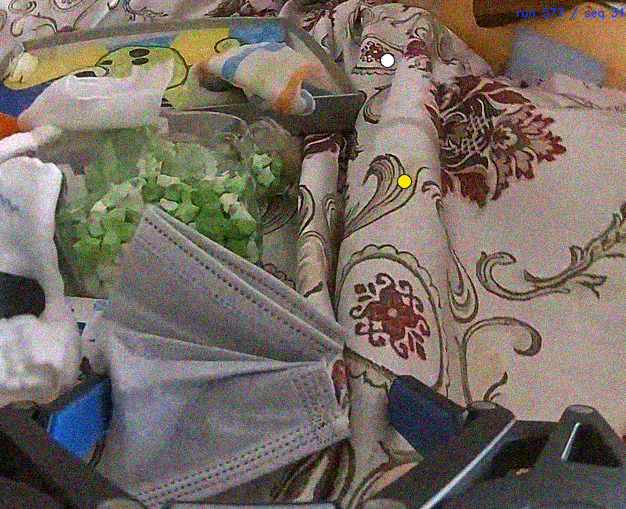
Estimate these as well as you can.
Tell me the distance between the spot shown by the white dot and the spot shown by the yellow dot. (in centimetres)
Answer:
Around 22.2cm
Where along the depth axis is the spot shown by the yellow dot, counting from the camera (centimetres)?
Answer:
Around 23.5cm
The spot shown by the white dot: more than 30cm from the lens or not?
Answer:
Yes
